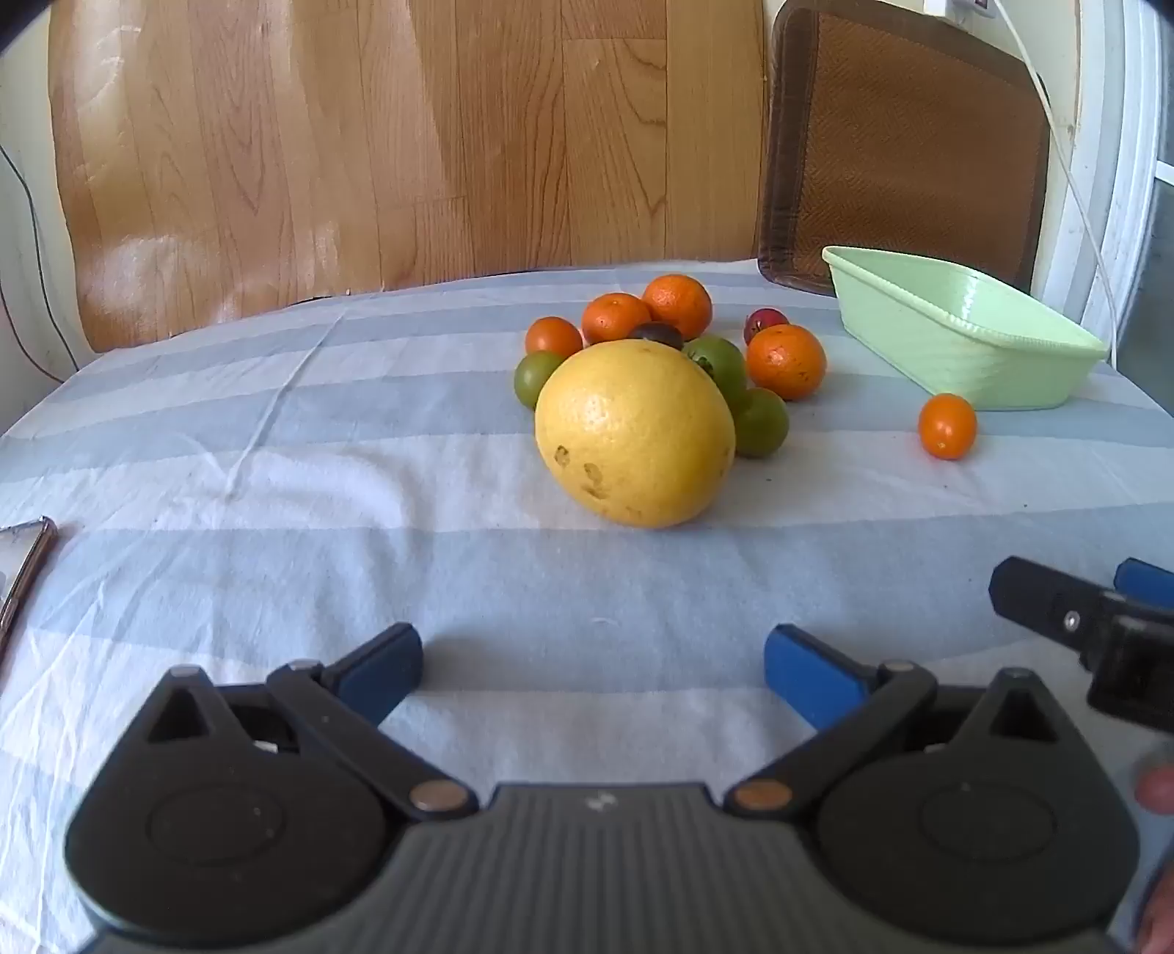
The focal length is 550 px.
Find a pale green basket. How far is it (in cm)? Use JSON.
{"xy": [955, 329], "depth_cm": 22.2}
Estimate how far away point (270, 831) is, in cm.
4.7
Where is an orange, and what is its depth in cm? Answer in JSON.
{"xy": [784, 356], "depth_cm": 24.1}
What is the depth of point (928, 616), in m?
0.157
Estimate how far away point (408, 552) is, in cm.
18.2
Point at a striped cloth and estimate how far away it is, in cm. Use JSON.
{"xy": [271, 488], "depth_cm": 20.9}
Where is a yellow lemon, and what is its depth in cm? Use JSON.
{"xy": [633, 428], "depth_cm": 15.2}
